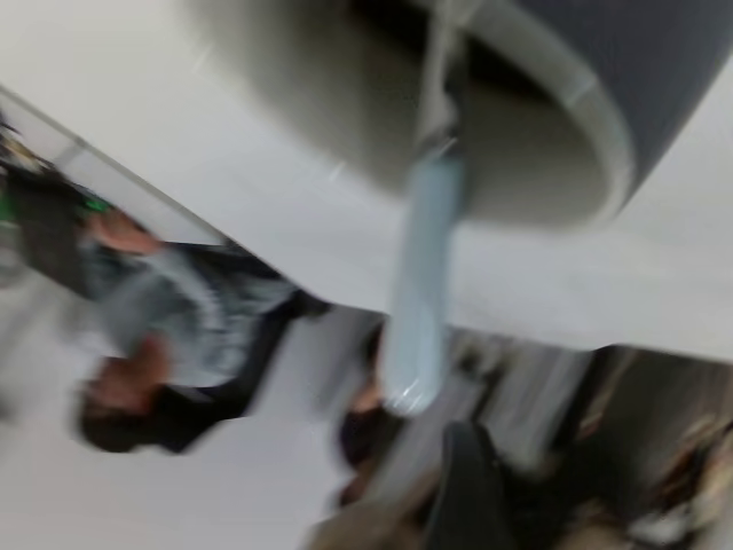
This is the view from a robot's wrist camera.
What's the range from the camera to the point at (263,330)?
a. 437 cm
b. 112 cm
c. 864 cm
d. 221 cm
d
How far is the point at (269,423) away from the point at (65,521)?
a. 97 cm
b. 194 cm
a
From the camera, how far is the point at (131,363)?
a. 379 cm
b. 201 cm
b
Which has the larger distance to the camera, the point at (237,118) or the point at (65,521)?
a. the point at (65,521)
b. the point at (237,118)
a
